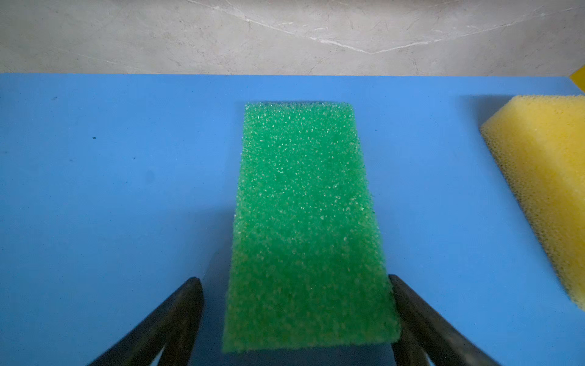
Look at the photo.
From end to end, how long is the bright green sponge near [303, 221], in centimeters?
11
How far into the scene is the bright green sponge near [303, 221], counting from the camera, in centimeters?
9
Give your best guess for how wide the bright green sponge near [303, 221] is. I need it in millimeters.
66
